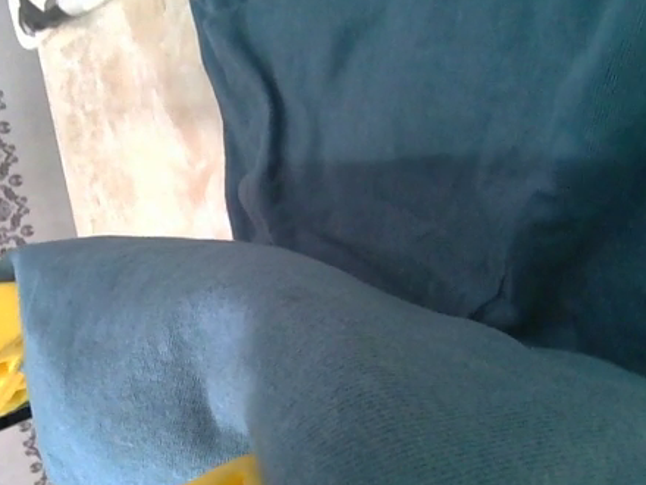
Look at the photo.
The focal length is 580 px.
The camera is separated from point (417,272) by 22 cm.
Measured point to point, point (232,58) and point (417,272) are 14 cm apart.
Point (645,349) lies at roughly 16 cm from the camera.
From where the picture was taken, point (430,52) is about 19 cm away.
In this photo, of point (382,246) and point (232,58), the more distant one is point (232,58).
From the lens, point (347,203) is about 24 cm away.
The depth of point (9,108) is 63 cm.
